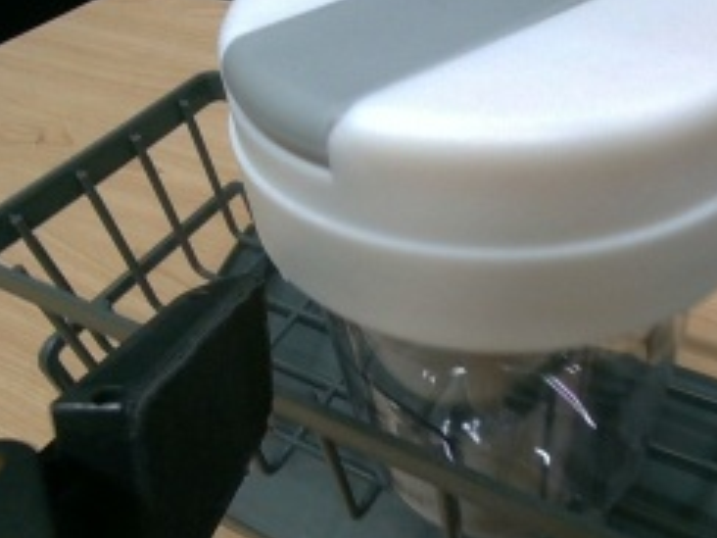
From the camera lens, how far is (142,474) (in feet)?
0.223

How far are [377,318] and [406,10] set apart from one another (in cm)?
4.2

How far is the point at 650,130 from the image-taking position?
0.063 meters

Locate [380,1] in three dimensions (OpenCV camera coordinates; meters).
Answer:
(0.003, -0.037, 0.089)

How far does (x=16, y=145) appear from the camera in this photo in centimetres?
40.4

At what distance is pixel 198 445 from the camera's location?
0.253ft

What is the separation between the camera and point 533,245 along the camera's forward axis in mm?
69

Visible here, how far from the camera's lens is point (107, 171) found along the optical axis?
19.1 cm

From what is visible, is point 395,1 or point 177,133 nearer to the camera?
point 395,1

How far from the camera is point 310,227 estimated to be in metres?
0.082

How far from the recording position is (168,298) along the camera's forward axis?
289mm

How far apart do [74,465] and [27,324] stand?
24.8cm

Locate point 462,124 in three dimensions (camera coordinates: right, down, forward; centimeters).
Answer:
(1.1, -1.5, 6.6)

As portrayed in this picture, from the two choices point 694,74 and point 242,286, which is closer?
point 694,74

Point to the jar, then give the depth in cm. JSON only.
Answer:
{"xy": [512, 136], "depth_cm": 6.4}

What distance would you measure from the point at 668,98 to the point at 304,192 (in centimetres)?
4.3

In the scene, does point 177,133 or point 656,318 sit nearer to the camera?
point 656,318

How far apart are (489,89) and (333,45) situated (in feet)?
0.076
